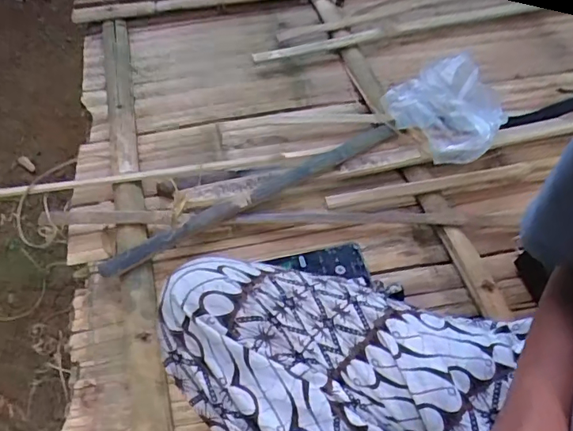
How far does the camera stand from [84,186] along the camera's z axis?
78.9 centimetres

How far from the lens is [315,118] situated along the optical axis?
856mm

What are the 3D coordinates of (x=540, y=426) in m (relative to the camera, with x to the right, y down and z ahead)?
(0.177, 0.147, 0.355)

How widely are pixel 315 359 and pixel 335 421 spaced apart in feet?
0.183

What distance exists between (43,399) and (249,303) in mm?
803

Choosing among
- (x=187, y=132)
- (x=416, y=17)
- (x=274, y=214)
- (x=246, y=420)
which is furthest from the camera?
(x=416, y=17)

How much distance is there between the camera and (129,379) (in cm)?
60.6

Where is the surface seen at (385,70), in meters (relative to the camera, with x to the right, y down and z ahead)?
(0.179, -0.262, 0.924)

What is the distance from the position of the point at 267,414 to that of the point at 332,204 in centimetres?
36.3

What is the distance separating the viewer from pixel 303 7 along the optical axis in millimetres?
1019

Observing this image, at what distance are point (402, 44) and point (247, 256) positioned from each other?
1.698 feet

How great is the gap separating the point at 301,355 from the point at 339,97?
1.802 ft

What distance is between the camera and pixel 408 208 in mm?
761

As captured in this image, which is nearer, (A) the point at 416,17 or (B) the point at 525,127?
(B) the point at 525,127

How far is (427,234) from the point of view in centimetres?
73.5

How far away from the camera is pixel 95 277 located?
695 mm

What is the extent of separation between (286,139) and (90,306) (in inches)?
15.47

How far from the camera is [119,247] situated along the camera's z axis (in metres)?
0.741

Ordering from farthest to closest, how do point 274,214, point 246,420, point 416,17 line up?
point 416,17
point 274,214
point 246,420

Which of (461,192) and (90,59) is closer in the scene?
(461,192)

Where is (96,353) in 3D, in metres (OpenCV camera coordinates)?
(-0.235, 0.171, 0.629)

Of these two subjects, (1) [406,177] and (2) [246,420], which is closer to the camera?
(2) [246,420]

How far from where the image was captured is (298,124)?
85.4cm
